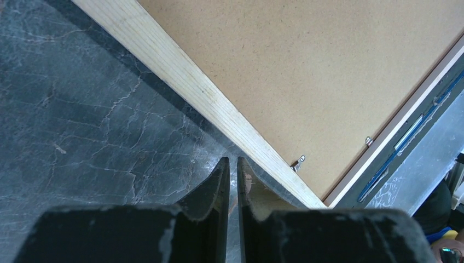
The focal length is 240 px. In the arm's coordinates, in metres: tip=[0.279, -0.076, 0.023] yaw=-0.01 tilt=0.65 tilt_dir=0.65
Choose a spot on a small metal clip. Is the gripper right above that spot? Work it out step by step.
Small metal clip: at (295, 166)
Spot straight below the gripper: (219, 148)
Offset right in the image ≈ 0.070 m
Offset up in the image ≈ -0.038 m
Image right, in the arm's axes = (cos(yaw), sin(yaw)) = (cos(-0.01), sin(-0.01)) = (1.000, -0.010)
Image up, in the arm's axes = (-sin(yaw), cos(yaw)) = (0.010, 1.000)
Move = offset right * image right + offset up * image up = 0.070 * (1.000, -0.010) + (-0.038) * (0.010, 1.000) = (0.070, -0.039) m
Goal = tip + move = (0.279, -0.076) + (0.070, -0.039) = (0.349, -0.115) m
Distance to move = sqrt(0.070^2 + (-0.039)^2) = 0.080 m
Lined up (within 0.02 m)? 0.080 >= 0.02, so no
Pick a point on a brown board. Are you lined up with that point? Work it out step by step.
Brown board: at (316, 64)
Spot straight below the gripper: (219, 148)
Offset right in the image ≈ 0.073 m
Offset up in the image ≈ 0.050 m
Image right, in the arm's axes = (cos(yaw), sin(yaw)) = (cos(-0.01), sin(-0.01)) = (1.000, -0.010)
Image up, in the arm's axes = (-sin(yaw), cos(yaw)) = (0.010, 1.000)
Move = offset right * image right + offset up * image up = 0.073 * (1.000, -0.010) + 0.050 * (0.010, 1.000) = (0.073, 0.049) m
Goal = tip + move = (0.279, -0.076) + (0.073, 0.049) = (0.352, -0.027) m
Distance to move = sqrt(0.073^2 + 0.049^2) = 0.088 m
Lined up (within 0.02 m)? 0.088 >= 0.02, so no
